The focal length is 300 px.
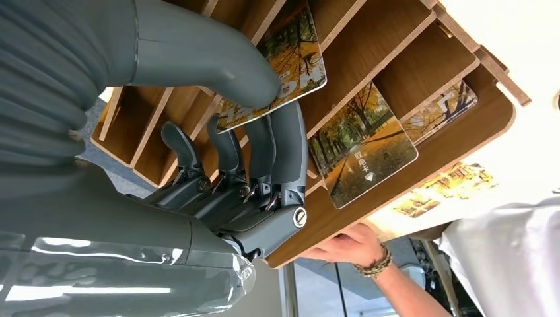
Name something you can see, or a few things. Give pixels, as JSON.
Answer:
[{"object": "card", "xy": [280, 63]}]

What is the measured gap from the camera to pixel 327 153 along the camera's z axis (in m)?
0.211

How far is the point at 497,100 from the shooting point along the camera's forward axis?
0.163 metres
